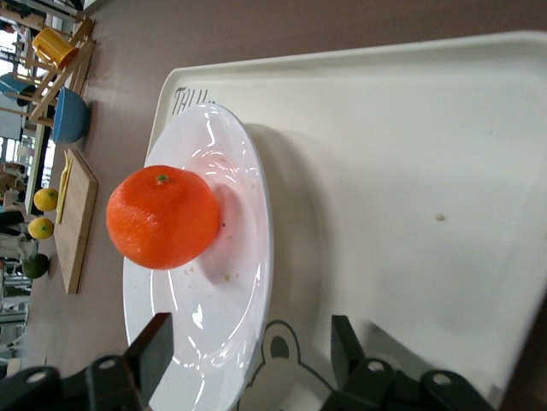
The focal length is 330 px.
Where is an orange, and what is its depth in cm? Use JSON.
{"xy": [162, 217], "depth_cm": 20.1}
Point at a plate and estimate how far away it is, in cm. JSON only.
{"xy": [243, 256], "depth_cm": 21.9}
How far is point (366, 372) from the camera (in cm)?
10.6
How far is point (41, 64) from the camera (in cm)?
87.1
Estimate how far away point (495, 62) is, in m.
0.125
